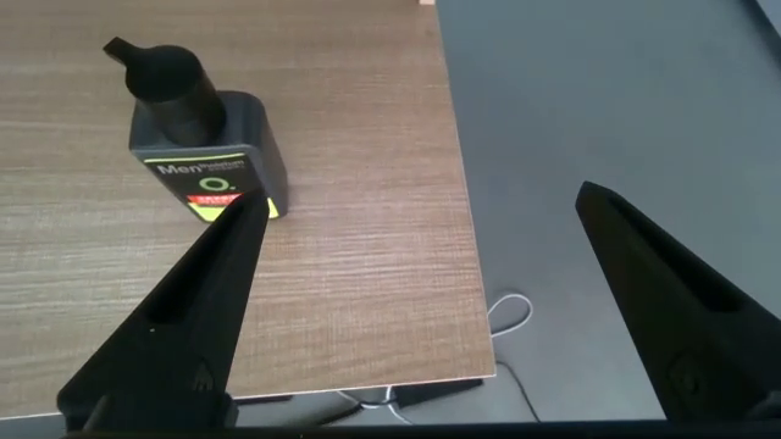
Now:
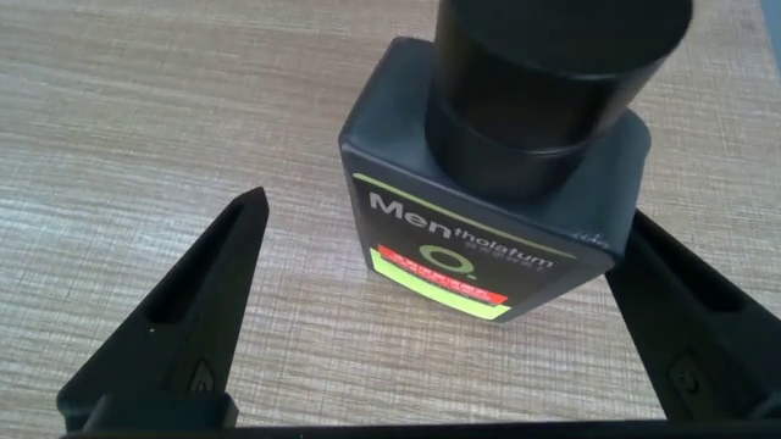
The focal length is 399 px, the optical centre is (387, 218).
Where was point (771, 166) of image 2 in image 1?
[436, 118]
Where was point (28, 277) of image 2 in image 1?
out of view
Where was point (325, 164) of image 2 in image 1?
hidden
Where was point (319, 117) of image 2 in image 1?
hidden
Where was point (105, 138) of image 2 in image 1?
[0, 161]
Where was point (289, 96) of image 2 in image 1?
[131, 117]
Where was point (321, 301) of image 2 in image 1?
[166, 236]
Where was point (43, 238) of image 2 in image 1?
out of view
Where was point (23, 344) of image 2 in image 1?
out of view
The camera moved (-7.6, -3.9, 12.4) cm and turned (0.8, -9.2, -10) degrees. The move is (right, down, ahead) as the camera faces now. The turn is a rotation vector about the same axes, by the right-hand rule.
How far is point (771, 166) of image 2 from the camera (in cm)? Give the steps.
Match in image 1: (436, 118)
Lens distortion: small
Corrected for the turn = (436, 118) rotated by (-0.8, 9.2, 10) degrees = (519, 136)
Disparity in x = 519 - 771 = -252 px
Pixels from centre = 519 - 387 = 132 px
Depth = (focal length * move right - pixels from centre * move ahead) / disparity = (399 * (-7.6) - 132 * 12.4) / (-252) = (-3032.4 - 1636.8) / (-252) = -4669.2 / (-252) = 18.5 cm
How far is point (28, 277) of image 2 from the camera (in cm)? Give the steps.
Match in image 1: out of view, so can't triangulate
Depth ~ 16.3 cm
